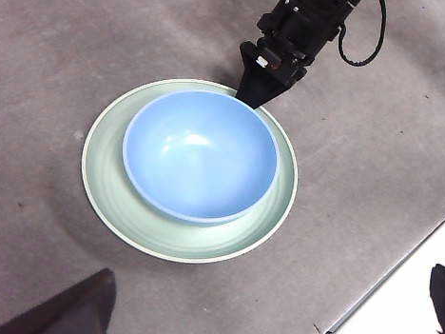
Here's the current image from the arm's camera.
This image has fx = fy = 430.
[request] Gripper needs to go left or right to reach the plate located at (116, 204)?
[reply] left
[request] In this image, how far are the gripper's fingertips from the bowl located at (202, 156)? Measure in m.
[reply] 0.326 meters
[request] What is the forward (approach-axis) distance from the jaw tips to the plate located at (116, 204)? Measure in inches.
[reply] 9.7 inches
